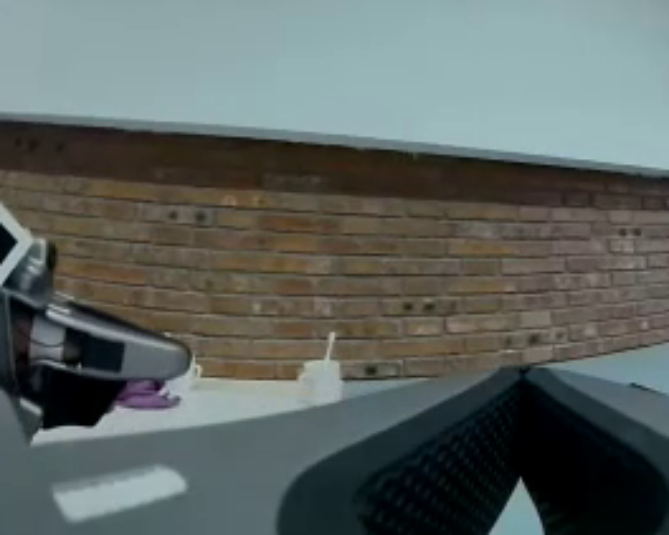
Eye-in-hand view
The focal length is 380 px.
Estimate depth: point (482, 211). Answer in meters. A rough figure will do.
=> 1.09 meters
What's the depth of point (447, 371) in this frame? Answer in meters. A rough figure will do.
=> 1.10 meters
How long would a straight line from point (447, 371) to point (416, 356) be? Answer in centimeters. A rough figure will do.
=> 10 centimeters
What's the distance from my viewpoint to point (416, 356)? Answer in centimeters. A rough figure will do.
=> 111 centimeters
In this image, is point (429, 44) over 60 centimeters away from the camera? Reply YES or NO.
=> YES
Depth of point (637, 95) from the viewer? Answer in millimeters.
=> 914 millimeters
